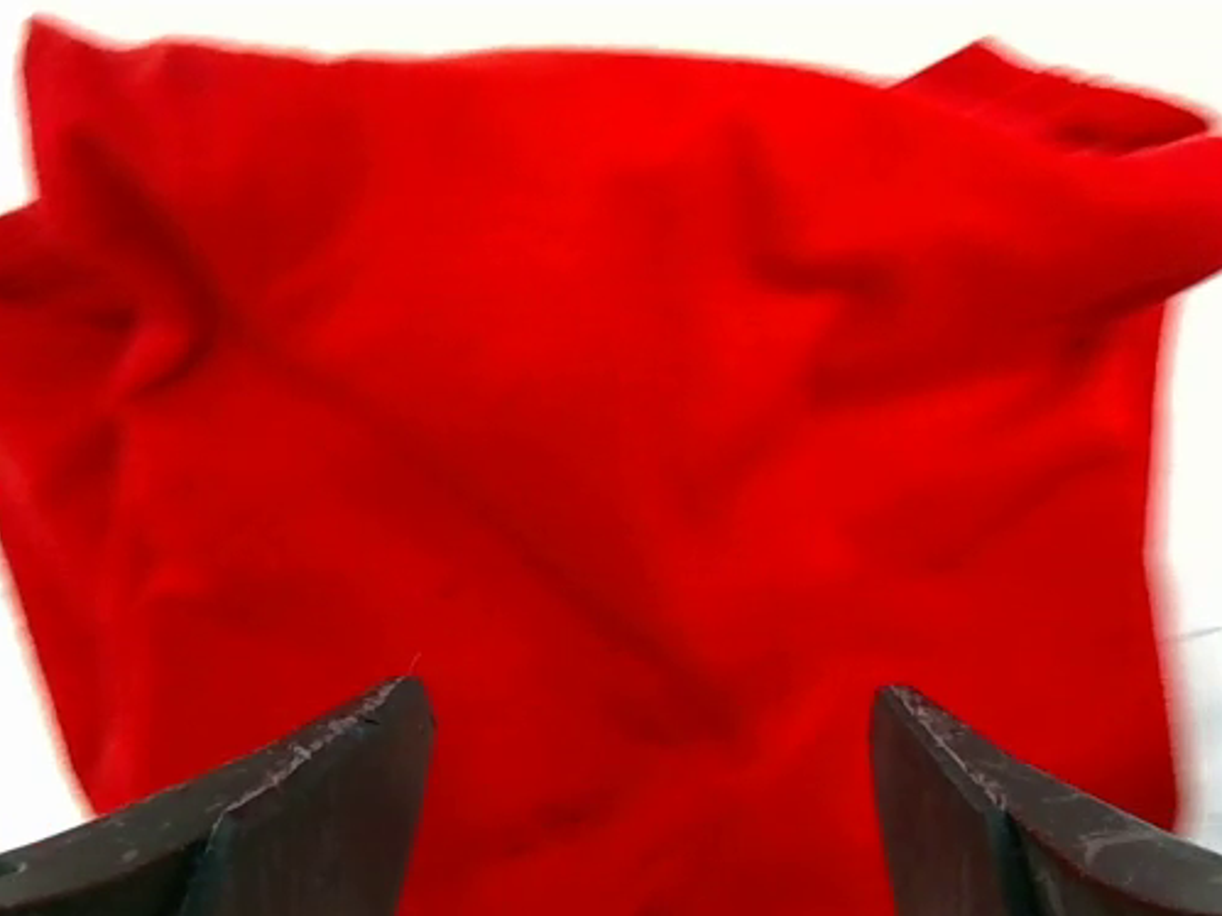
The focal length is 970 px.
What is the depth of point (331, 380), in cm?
18.9
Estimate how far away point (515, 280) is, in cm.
18.6
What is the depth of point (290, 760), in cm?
10.8
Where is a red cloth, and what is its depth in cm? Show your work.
Position in the image: (657, 402)
Edge pixels: (0, 540), (1145, 564)
Apparent size = sqrt((1145 - 0)^2 + (564 - 540)^2) = 1145 px
Actual size: about 24.1 cm
Depth = focal length * actual size / apparent size = 970 * 24.1 / 1145 = 20.4 cm
